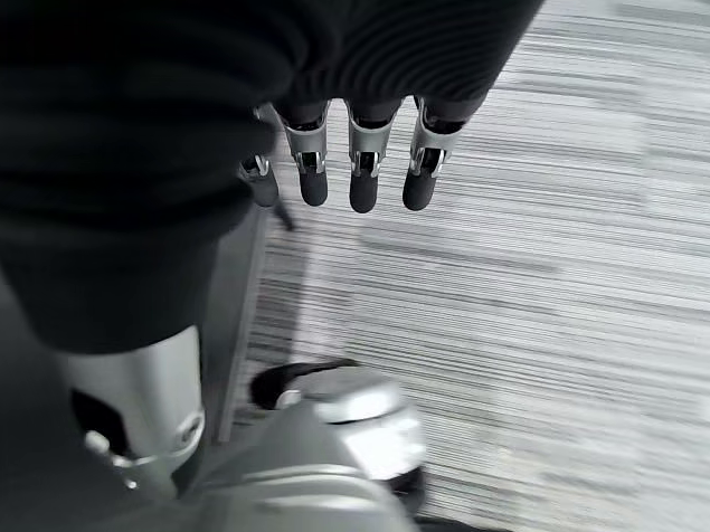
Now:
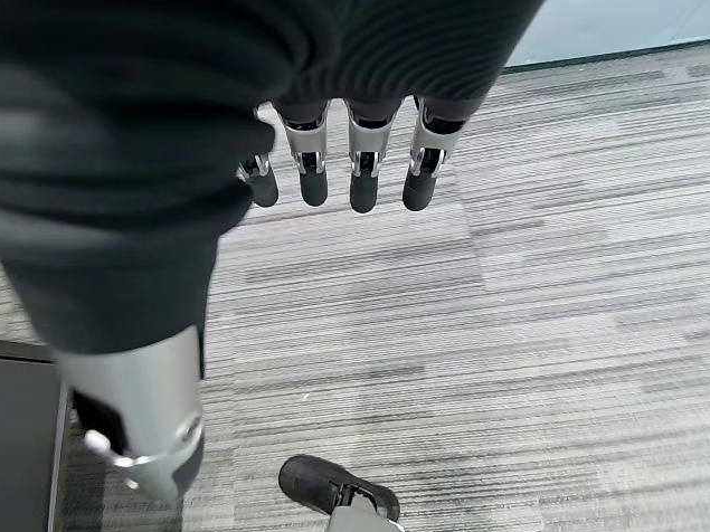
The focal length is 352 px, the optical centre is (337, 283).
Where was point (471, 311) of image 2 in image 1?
[625, 227]
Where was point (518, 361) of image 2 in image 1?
[658, 286]
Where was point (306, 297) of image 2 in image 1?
[454, 171]
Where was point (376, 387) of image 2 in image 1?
[506, 274]
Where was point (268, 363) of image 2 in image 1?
[400, 225]
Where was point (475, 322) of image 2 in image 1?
[626, 238]
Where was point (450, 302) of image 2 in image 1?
[605, 212]
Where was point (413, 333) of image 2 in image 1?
[558, 233]
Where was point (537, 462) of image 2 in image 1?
[648, 378]
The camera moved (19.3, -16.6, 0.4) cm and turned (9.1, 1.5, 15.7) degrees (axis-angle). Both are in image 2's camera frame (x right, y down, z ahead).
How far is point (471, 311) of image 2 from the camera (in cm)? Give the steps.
In image 1: (625, 227)
Lens distortion: small
Corrected for the turn = (625, 227) rotated by (-9.1, -1.5, -15.7) degrees = (585, 213)
Shift in x = 585 − 471 = 114 px
Pixels from centre = 585 − 337 = 248 px
Depth = (focal length × move right − pixels from centre × move ahead) ÷ shift = (352 × 19.3 − 248 × 0.4) ÷ 114 = (6793.6 − 99.2) ÷ 114 = 6694.4 ÷ 114 = 58.7 cm
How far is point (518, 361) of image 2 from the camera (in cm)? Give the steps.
In image 1: (658, 286)
Lens distortion: small
Corrected for the turn = (658, 286) rotated by (-9.1, -1.5, -15.7) degrees = (637, 257)
Shift in x = 637 − 518 = 119 px
Pixels from centre = 637 − 337 = 300 px
Depth = (focal length × move right − pixels from centre × move ahead) ÷ shift = (352 × 19.3 − 300 × 0.4) ÷ 119 = (6793.6 − 120) ÷ 119 = 6673.6 ÷ 119 = 56.1 cm
